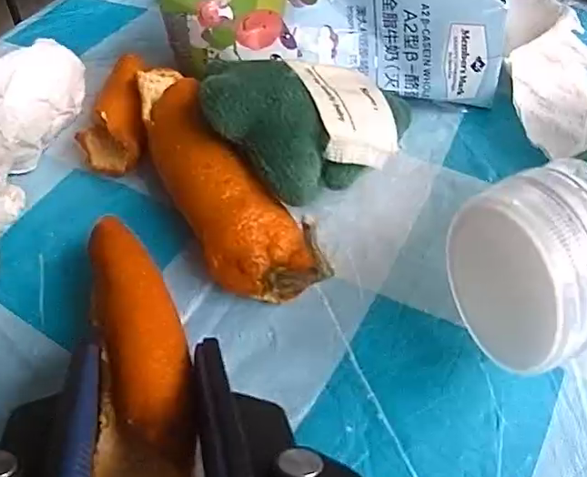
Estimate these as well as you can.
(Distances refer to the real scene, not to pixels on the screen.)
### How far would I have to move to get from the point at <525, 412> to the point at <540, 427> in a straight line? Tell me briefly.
About 0.5cm, straight-line.

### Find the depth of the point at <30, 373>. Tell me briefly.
Estimated at 12.3cm.

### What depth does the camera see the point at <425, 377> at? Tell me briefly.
Depth: 12.7cm.

